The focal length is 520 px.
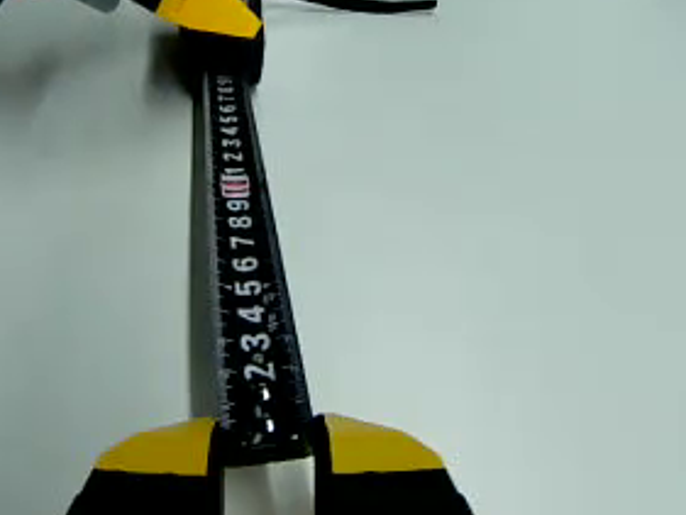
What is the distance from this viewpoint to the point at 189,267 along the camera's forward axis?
19.1cm

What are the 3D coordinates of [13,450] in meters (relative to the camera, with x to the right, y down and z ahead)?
(-0.102, 0.068, 0.135)

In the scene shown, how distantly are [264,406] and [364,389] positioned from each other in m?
0.050

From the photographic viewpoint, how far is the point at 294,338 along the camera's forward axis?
0.142m

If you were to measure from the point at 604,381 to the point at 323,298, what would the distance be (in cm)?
11.1

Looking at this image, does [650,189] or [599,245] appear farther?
[650,189]

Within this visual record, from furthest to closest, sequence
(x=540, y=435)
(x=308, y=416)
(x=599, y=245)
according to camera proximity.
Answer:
(x=599, y=245), (x=540, y=435), (x=308, y=416)

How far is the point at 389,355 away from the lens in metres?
0.175

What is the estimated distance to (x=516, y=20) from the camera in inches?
14.23

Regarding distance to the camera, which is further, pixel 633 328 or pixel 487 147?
pixel 487 147

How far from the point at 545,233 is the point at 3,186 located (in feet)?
0.831

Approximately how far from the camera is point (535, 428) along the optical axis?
160 mm

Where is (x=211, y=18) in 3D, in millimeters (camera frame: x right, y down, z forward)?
(-63, -117, 227)

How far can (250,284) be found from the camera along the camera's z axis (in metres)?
0.150

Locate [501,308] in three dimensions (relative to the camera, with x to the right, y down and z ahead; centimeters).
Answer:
(6.1, 2.1, 19.1)

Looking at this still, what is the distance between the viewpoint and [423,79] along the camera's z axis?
29.0cm

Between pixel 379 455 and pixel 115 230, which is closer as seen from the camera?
pixel 379 455

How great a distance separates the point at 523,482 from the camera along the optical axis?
0.148m

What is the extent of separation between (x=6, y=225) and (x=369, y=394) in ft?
0.552

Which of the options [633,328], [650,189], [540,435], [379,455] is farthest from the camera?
[650,189]

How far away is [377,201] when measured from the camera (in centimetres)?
22.1

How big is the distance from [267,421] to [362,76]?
221mm

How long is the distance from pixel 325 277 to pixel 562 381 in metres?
0.097
